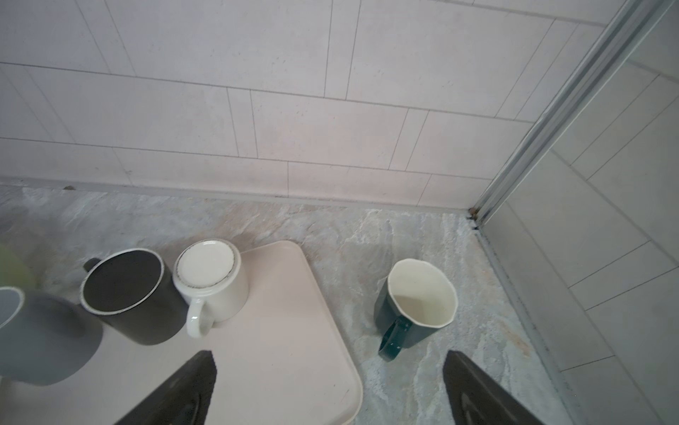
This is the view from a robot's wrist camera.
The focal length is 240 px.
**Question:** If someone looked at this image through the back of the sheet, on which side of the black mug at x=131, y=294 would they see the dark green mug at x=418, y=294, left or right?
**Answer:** Left

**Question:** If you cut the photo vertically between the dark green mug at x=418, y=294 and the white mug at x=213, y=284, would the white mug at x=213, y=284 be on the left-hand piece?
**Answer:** Yes

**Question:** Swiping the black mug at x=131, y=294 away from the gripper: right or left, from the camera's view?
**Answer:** Left

